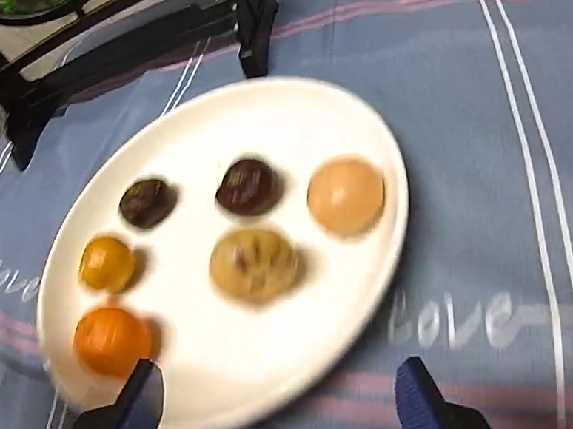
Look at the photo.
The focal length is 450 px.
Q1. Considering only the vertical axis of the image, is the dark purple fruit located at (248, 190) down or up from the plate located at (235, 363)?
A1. up

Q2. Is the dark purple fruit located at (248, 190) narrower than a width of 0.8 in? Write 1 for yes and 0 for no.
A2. 0

